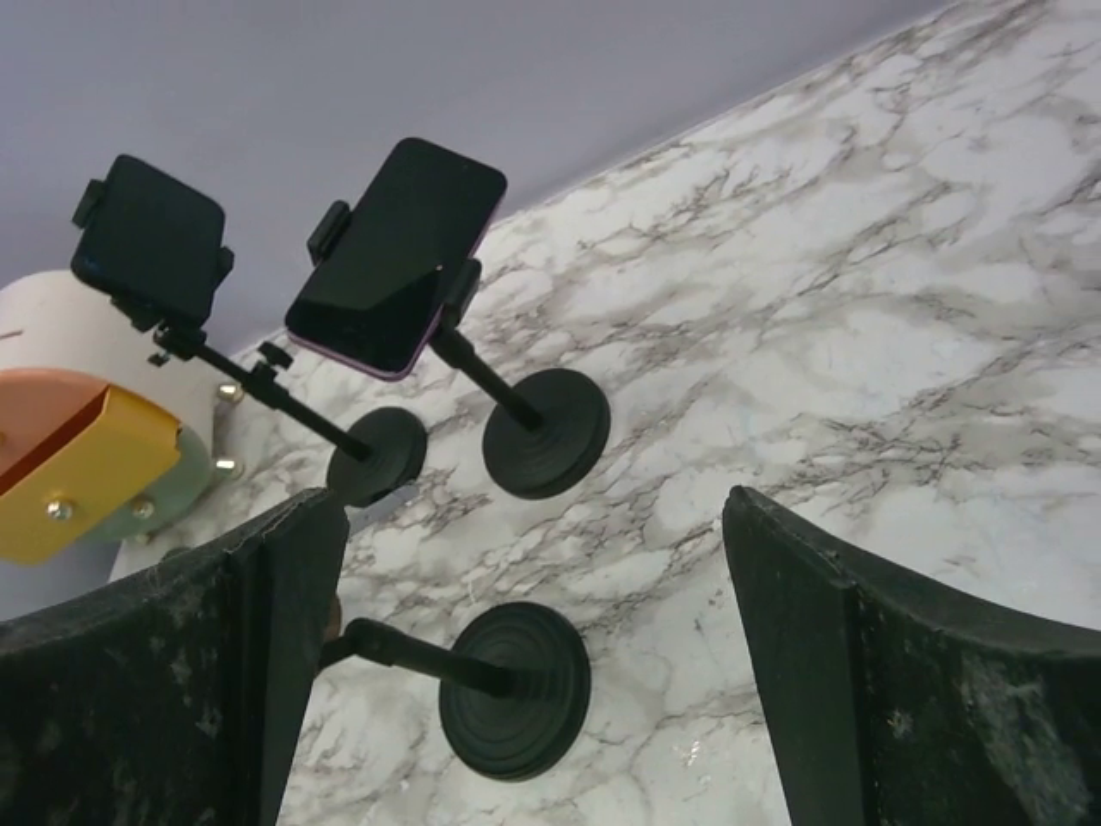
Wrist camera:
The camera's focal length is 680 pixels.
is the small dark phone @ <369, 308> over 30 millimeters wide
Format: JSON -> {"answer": true}
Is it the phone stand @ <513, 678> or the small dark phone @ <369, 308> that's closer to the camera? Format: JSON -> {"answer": "small dark phone"}
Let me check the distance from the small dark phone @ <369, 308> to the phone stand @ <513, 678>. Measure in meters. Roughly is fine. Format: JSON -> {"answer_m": 0.25}
